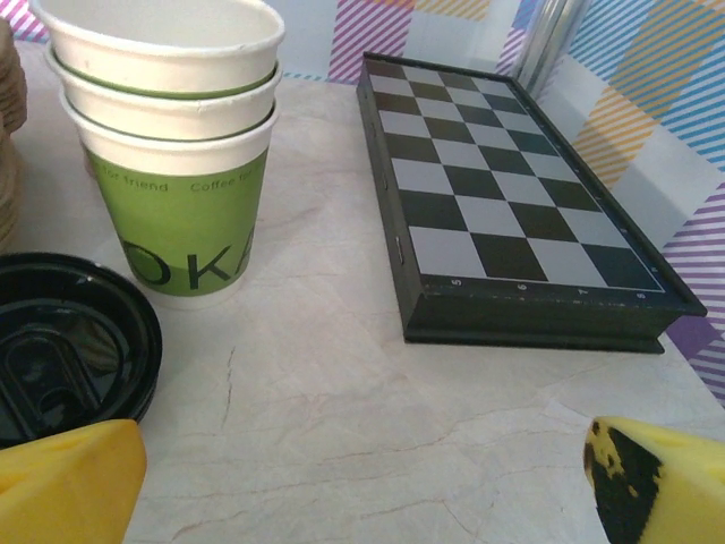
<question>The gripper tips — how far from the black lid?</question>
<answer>About 0.163 meters</answer>
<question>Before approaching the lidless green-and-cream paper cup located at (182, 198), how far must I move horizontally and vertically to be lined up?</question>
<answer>Left 0.075 meters, up 0.018 meters</answer>
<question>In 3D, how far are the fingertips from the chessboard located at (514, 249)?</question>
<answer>About 0.214 meters</answer>
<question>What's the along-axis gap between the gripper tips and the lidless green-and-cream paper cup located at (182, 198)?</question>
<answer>About 0.112 meters</answer>
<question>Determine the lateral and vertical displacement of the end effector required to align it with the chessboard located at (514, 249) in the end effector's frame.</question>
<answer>Right 0.096 meters, down 0.037 meters</answer>
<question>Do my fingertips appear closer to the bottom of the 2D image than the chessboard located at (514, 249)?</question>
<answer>Yes</answer>
